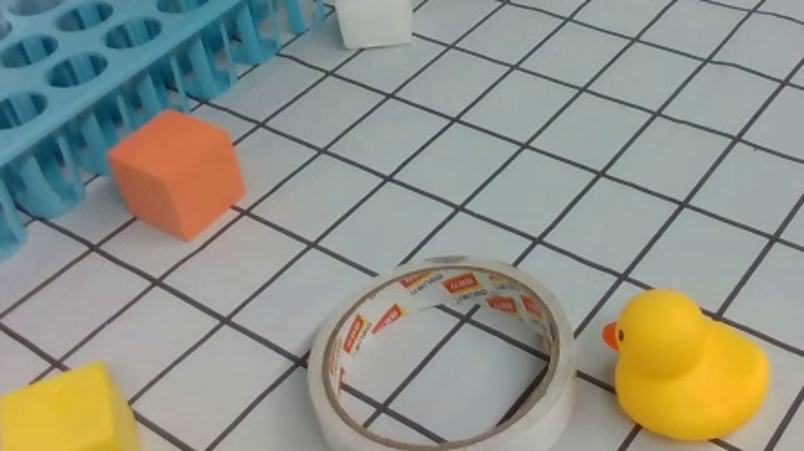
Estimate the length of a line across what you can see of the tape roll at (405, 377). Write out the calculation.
Actual size ≈ 9.1 cm
Edges: (310, 377), (574, 377)
Size in pixels = 574 − 310 = 264 px
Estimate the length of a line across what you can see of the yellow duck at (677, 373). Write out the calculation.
Actual size ≈ 4.3 cm
Edges: (643, 424), (713, 322)
Size in pixels = √((713 − 643)² + (424 − 322)²) = 124 px
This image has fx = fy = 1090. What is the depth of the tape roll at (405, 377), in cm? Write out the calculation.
Distance = focal length × actual size / size in pixels = 1090 × 9.1 / 264 = 37.6 cm
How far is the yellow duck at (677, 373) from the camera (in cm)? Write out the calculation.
Distance = focal length × actual size / size in pixels = 1090 × 4.3 / 124 = 37.8 cm
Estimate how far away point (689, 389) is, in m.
0.36
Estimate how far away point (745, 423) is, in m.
0.36
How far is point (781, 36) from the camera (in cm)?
55.2
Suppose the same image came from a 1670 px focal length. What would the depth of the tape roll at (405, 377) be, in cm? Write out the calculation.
Distance = focal length × actual size / size in pixels = 1670 × 9.1 / 264 = 57.6 cm
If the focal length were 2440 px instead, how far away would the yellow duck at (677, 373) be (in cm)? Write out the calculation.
Distance = focal length × actual size / size in pixels = 2440 × 4.3 / 124 = 84.6 cm
